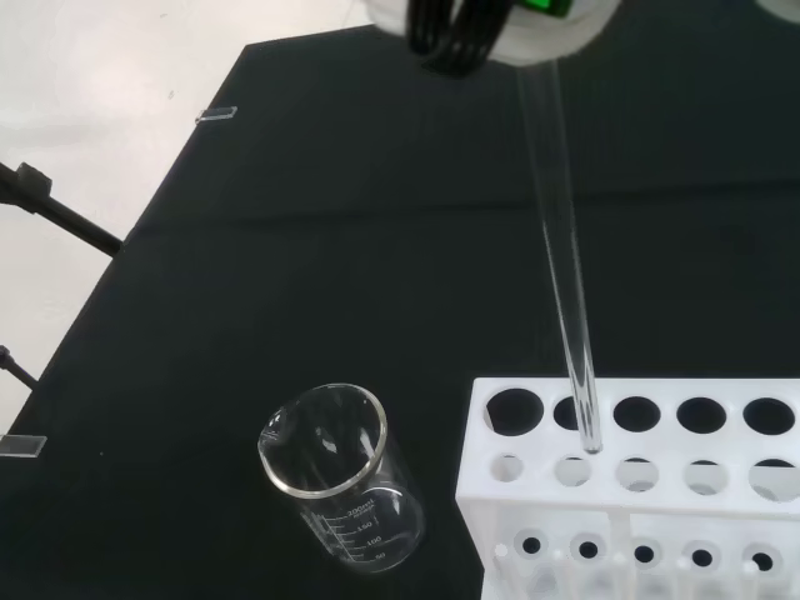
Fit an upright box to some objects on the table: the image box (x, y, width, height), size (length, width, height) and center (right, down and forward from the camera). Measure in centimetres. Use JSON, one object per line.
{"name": "glass beaker", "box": [258, 384, 167, 188], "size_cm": [6.8, 6.6, 9.8], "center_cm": [-2.8, 10.4, 43.0]}

